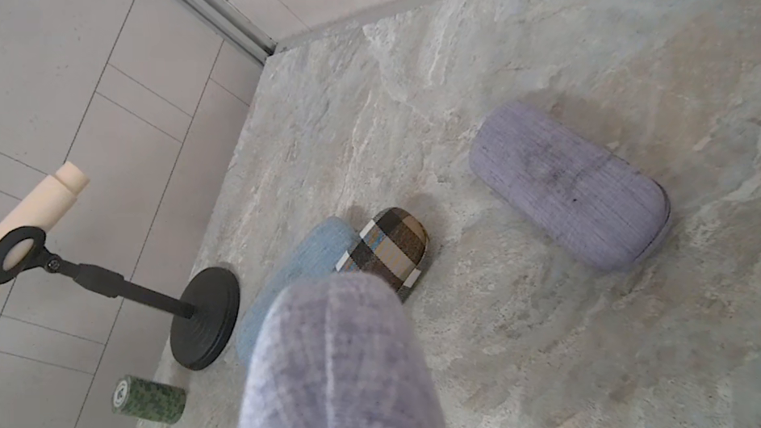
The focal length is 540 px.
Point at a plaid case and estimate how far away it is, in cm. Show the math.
Pixel: (387, 251)
Opposite edges: (359, 235), (420, 266)
Size in pixels = √((420 − 359)² + (266 − 235)²) = 68 px
Actual size ≈ 6.0 cm
Depth = focal length × actual size / size in pixels = 540 × 6.0 / 68 = 47.6 cm
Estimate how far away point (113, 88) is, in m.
0.696
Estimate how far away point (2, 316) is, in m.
0.639
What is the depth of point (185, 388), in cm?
64.1
